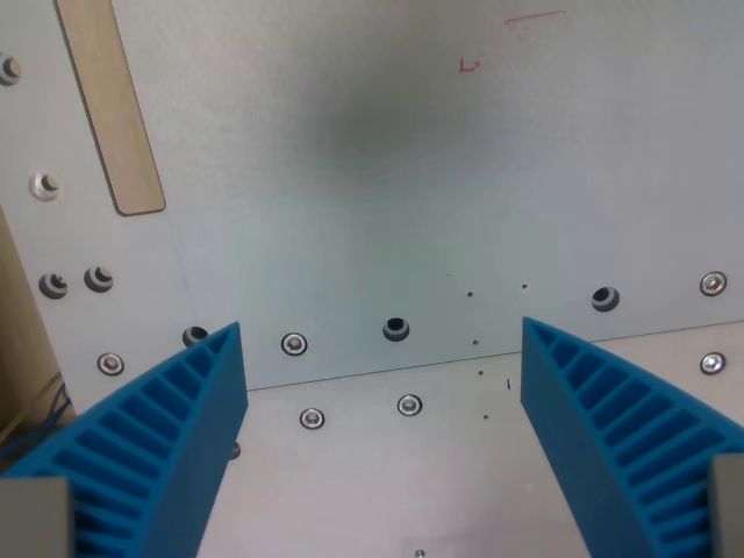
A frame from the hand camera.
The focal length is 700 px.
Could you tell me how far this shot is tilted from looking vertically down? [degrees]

Approx. 21 degrees

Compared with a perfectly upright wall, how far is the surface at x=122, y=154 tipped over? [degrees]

Approx. 89 degrees

